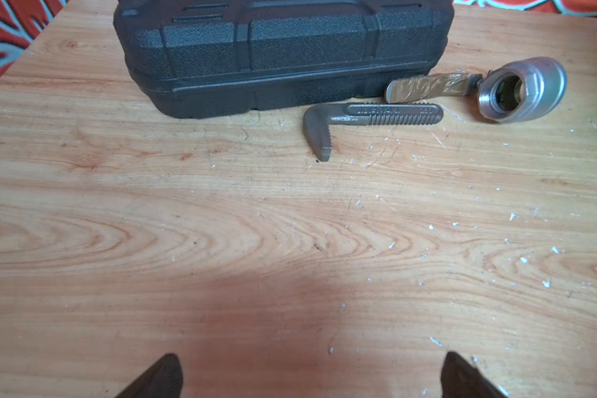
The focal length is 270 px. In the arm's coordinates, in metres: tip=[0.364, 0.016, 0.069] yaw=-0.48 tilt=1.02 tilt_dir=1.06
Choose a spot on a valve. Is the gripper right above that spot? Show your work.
Valve: pixel (519, 91)
Where the gripper would land: (302, 373)
Error right in the picture ≈ 0.167 m
Error up in the picture ≈ 0.179 m
Picture right, in the arm's axes = (cos(yaw), sin(yaw)) = (cos(-0.48), sin(-0.48)) = (0.887, -0.462)
Picture up, in the arm's axes = (-sin(yaw), cos(yaw)) = (0.462, 0.887)
Move = error right × picture right + error up × picture up = 0.167 × (0.887, -0.462) + 0.179 × (0.462, 0.887) = (0.231, 0.082) m
Goal = tip + move = (0.364, 0.016) + (0.231, 0.082) = (0.595, 0.098) m
Length of the move = √(0.231² + 0.082²) = 0.245 m
Lined up (within 0.02 m)? 0.245 ≥ 0.02, so no
